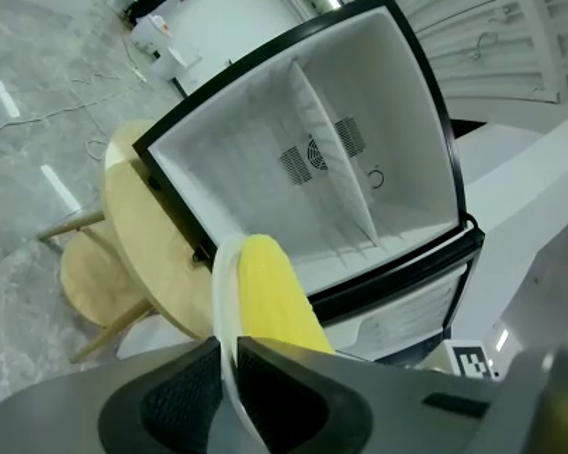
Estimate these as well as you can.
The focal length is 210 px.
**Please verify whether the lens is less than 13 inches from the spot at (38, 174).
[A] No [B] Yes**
[A]

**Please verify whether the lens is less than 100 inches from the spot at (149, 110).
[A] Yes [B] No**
[A]

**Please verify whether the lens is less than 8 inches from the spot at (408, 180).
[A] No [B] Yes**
[A]

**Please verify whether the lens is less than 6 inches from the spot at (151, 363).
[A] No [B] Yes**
[B]

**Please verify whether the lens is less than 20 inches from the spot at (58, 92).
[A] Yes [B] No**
[B]

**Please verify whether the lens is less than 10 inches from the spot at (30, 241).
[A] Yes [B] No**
[B]

